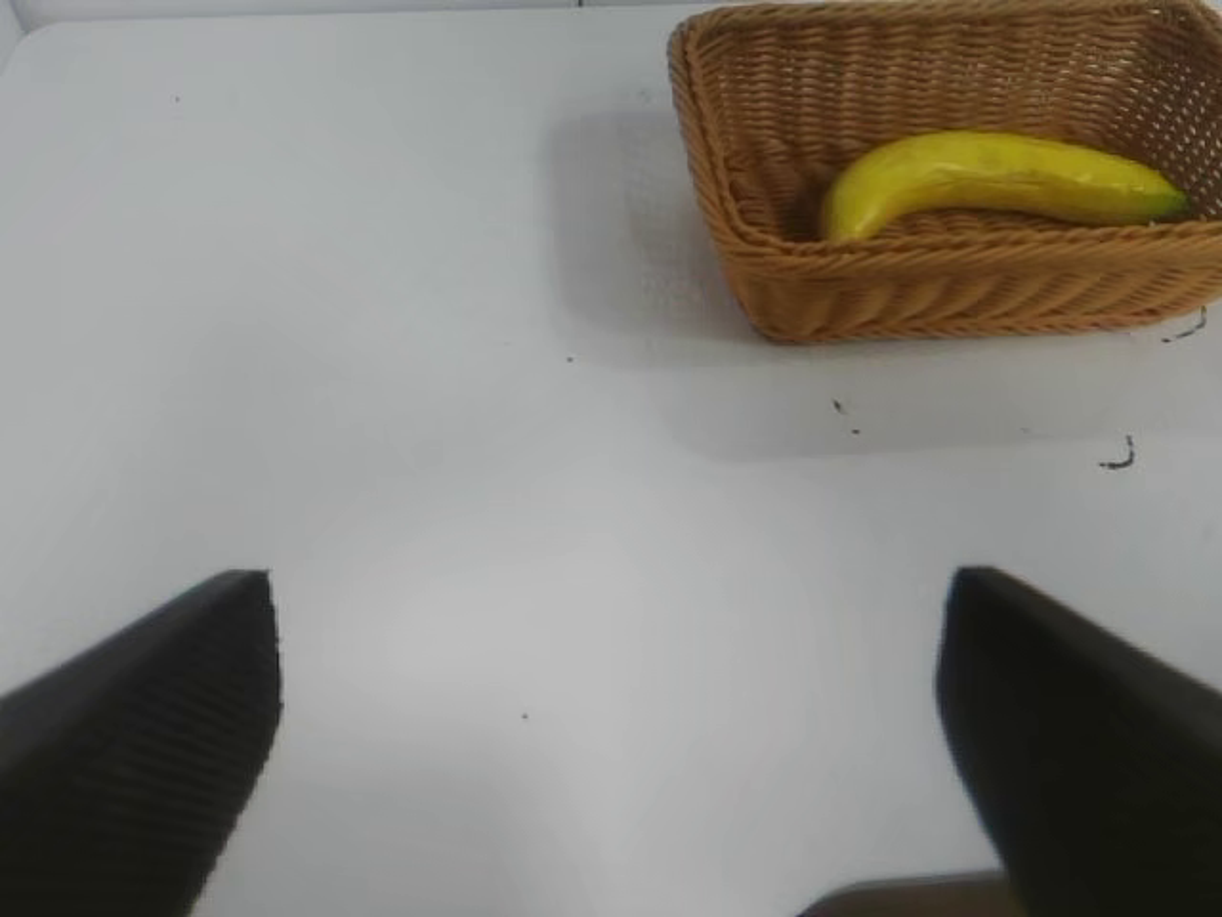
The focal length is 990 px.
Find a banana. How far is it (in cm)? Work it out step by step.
Location: (1003, 174)
Endpoints: (828, 191), (1156, 171)
Size in pixels = sqrt((1156 - 828)^2 + (191 - 171)^2) = 329 px
Real size: about 17.1 cm
Distance = focal length * real size / size in pixels = 990 * 17.1 / 329 = 51.5 cm
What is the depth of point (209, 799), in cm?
10.6
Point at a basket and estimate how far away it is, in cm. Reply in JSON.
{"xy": [917, 297], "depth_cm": 43.9}
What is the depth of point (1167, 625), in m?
0.395
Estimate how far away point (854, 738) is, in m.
0.365
